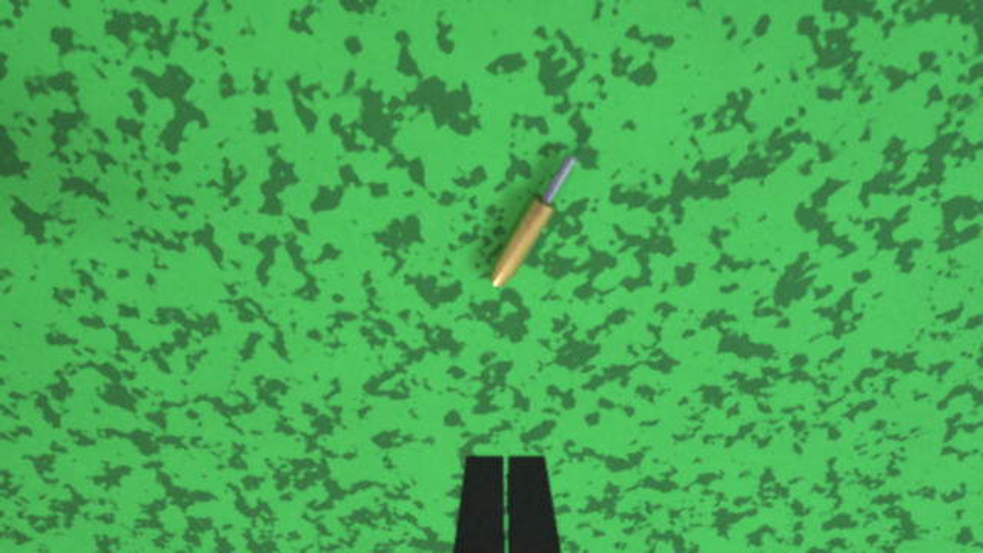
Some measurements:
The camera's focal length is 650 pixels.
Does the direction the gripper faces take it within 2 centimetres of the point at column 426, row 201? no
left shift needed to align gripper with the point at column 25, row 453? yes
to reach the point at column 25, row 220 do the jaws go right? no
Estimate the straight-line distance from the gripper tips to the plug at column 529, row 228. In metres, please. 0.099 metres
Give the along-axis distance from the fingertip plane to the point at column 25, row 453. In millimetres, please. 97 millimetres
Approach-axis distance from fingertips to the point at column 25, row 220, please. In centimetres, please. 10.5 centimetres
